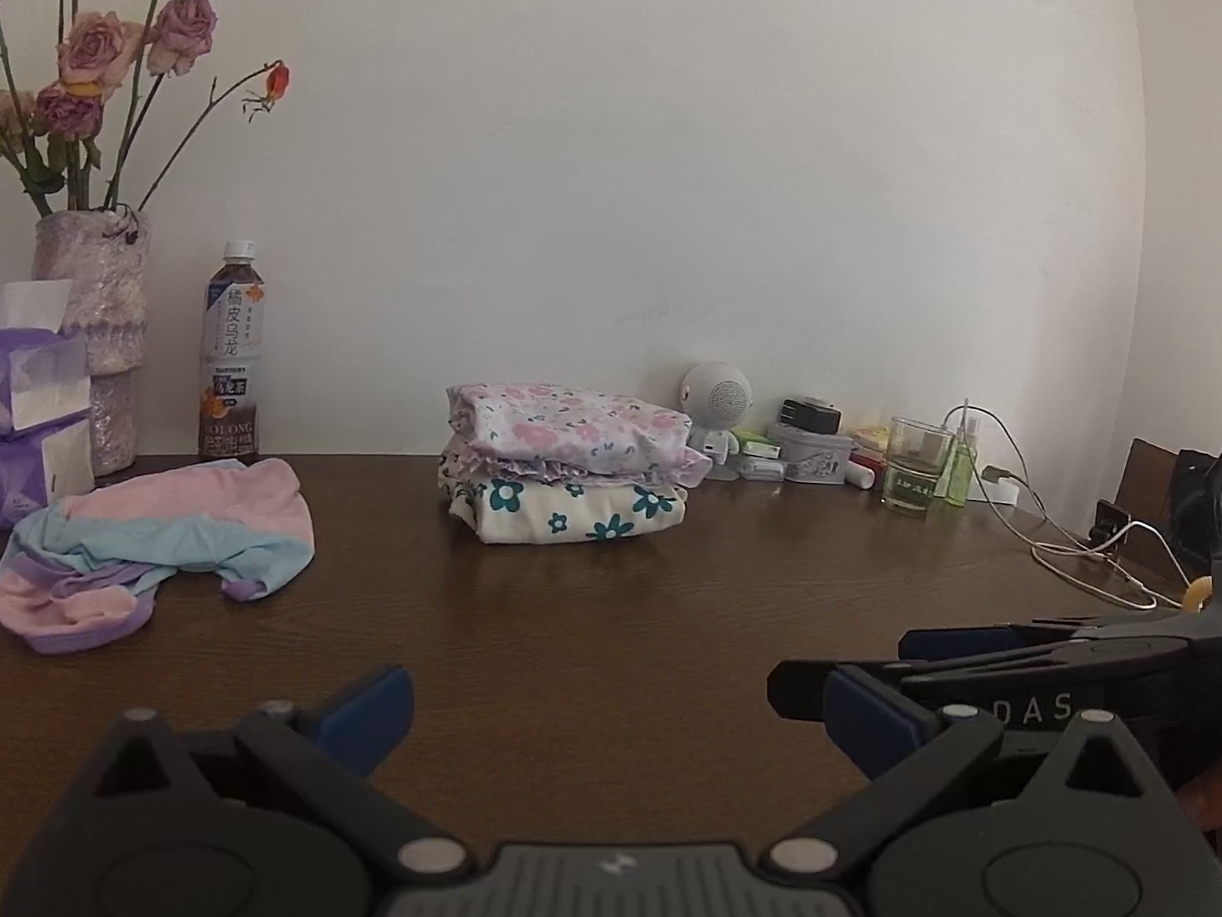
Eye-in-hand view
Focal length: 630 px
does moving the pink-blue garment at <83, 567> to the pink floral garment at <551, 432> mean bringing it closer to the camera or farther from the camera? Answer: Farther.
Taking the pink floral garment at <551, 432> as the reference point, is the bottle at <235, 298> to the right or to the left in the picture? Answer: Left.
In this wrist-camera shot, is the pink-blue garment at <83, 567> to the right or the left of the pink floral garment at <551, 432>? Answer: Left.
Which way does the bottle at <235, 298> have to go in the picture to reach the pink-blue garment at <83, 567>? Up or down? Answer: Down.
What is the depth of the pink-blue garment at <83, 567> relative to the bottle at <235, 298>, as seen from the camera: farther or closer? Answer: Closer.
